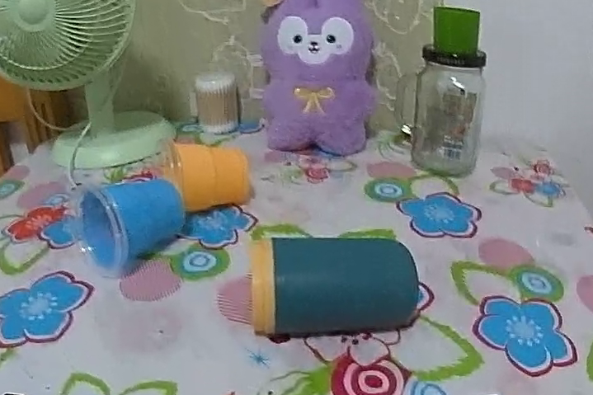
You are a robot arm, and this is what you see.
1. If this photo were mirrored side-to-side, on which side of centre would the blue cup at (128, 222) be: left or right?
right
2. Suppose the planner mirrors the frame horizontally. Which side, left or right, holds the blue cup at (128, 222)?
right
